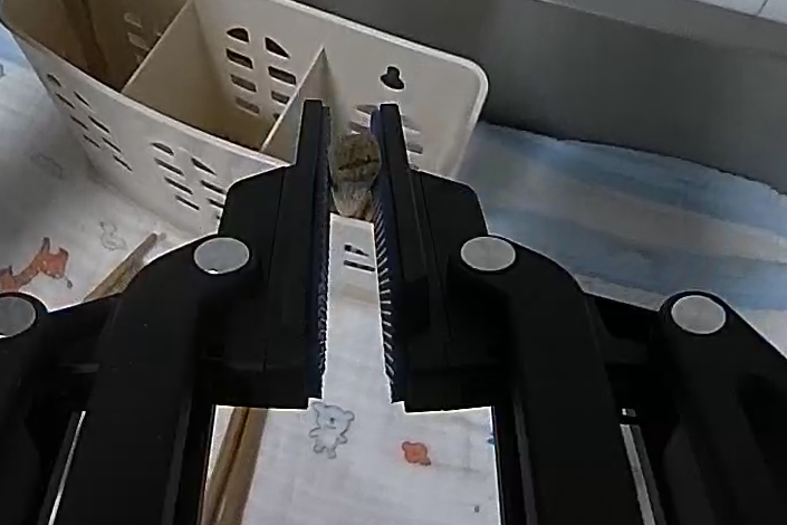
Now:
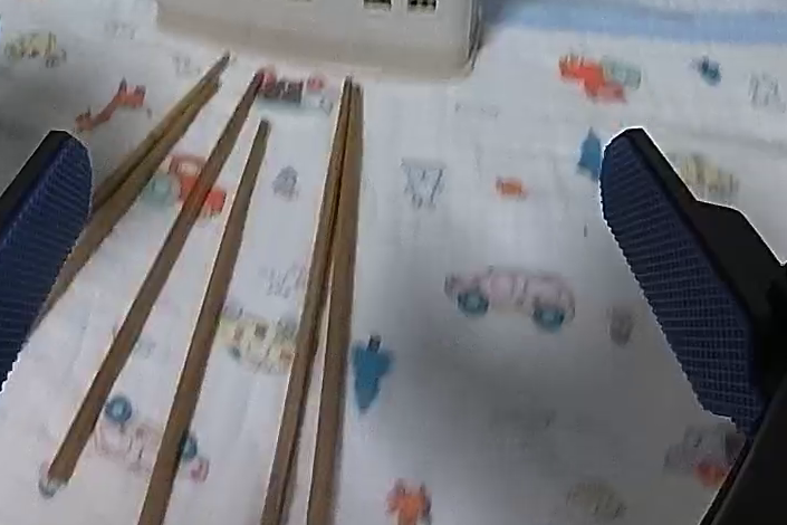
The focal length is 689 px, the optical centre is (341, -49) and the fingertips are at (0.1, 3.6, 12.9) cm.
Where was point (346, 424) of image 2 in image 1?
out of view
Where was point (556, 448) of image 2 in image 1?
out of view
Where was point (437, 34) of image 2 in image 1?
[375, 286]
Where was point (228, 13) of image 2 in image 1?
[156, 202]
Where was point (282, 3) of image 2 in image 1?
[211, 222]
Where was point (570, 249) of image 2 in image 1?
[456, 523]
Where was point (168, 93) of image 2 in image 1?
[90, 266]
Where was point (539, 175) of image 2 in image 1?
[448, 444]
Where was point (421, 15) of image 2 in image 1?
[359, 271]
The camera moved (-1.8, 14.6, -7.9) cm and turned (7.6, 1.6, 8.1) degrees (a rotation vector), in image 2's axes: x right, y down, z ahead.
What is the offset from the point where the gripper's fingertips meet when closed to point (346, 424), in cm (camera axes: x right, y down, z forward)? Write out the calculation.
Same point in image 1: out of view, so can't triangulate
Depth: about 21.9 cm
Right of the camera: about 0.2 cm
Down from the camera: about 18.2 cm
Offset = (right, down, depth) - fingertips = (0.2, 18.2, 21.9) - (0.1, 3.6, 12.9) = (0.1, 14.6, 9.0) cm
Would closing now pinch that exact spot? no
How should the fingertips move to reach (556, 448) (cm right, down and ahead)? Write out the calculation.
Same point in image 1: out of view, so can't triangulate
Depth: about 20.2 cm
Right of the camera: about 8.2 cm
Down from the camera: about 18.9 cm
Offset = (right, down, depth) - fingertips = (8.2, 18.9, 20.2) - (0.1, 3.6, 12.9) = (8.1, 15.3, 7.3) cm
Would closing now pinch that exact spot? no
